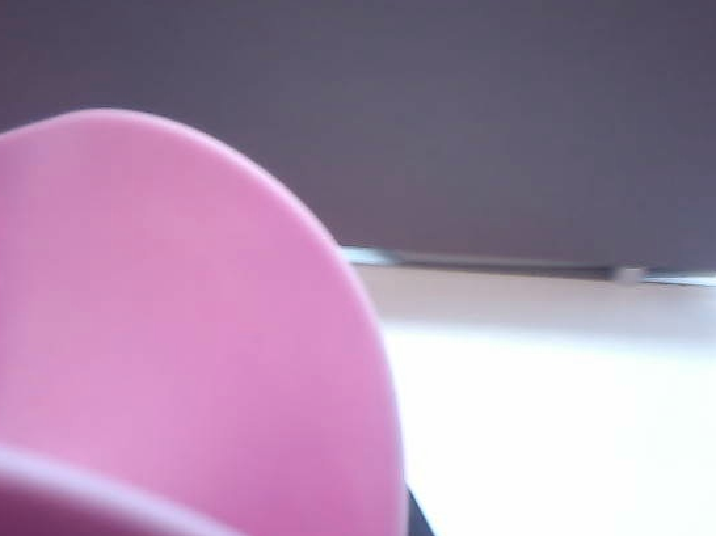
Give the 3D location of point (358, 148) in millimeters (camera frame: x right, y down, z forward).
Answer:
(1, -102, 507)

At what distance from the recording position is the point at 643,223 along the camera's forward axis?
54.0 cm

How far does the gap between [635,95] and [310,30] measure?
264 millimetres

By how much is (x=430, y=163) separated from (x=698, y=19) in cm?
22.6

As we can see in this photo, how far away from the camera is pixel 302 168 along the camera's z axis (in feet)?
1.698

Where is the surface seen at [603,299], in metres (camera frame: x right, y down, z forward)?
(0.224, 0.029, 0.548)

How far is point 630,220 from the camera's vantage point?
539mm

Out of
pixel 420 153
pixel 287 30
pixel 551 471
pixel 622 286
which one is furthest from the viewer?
pixel 622 286

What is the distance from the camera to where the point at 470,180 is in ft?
1.709

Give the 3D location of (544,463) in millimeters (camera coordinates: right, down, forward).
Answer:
(112, 117, 363)

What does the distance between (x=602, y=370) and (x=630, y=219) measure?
0.161m

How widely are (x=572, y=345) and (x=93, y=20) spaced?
45.1 centimetres

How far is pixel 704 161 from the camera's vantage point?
1.671 feet

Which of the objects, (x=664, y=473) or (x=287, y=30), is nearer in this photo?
(x=664, y=473)

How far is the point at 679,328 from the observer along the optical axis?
50.8 cm

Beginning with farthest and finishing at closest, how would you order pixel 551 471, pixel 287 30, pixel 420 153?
pixel 420 153 → pixel 287 30 → pixel 551 471

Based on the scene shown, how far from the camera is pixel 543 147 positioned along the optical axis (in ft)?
1.654

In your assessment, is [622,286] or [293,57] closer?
[293,57]

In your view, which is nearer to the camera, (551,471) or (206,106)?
(551,471)

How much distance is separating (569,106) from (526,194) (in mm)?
81

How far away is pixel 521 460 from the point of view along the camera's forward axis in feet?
1.191

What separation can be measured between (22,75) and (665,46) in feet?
1.665

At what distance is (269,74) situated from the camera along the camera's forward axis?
0.475 m
